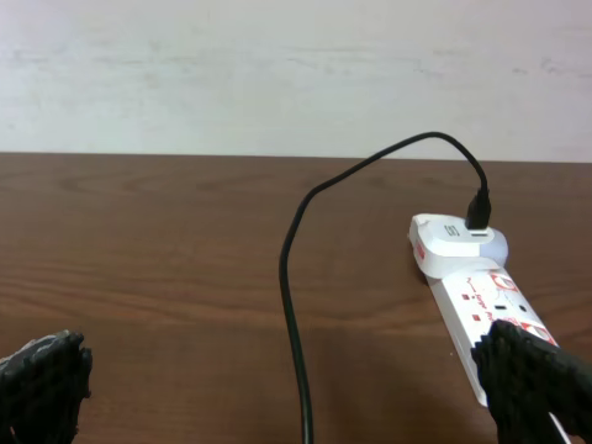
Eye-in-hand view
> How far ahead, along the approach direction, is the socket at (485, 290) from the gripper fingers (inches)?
about 7.4 inches
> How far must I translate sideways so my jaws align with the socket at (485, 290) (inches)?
6.5 inches right
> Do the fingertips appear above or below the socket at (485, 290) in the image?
below
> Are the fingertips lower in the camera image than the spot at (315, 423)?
no
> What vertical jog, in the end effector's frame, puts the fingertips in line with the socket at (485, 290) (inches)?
4.2 inches down
